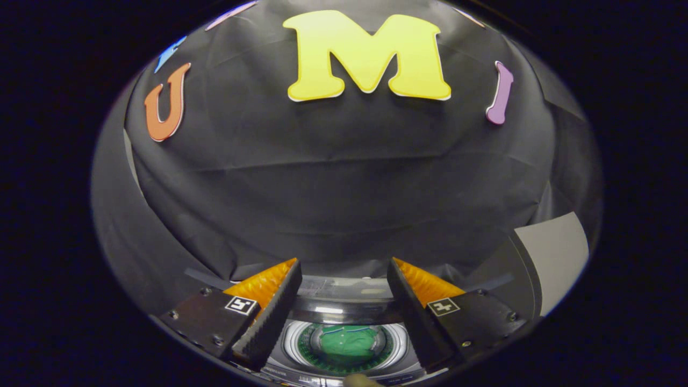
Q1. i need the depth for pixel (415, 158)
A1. About 16.4 in.

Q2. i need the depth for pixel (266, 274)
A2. About 4.5 in.

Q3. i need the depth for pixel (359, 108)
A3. About 12.8 in.

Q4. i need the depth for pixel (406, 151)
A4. About 15.8 in.

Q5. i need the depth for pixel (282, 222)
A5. About 21.6 in.

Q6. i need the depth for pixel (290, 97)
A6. About 11.6 in.

